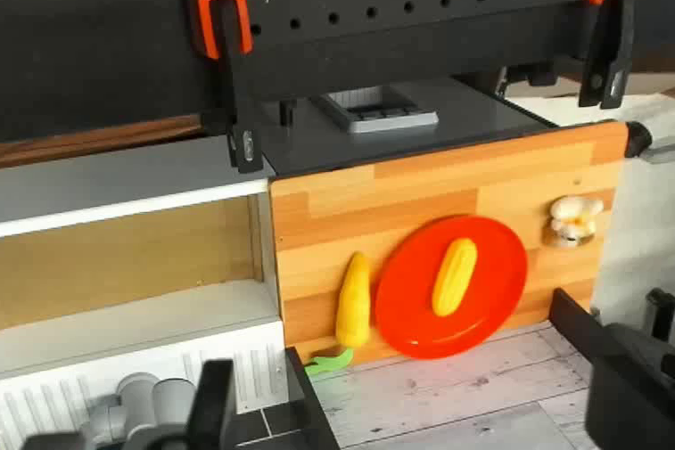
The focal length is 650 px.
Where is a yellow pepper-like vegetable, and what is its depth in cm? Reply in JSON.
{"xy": [452, 282], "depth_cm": 77.7}
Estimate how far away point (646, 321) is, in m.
1.599
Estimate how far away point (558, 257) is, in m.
0.824
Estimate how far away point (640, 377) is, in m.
0.142
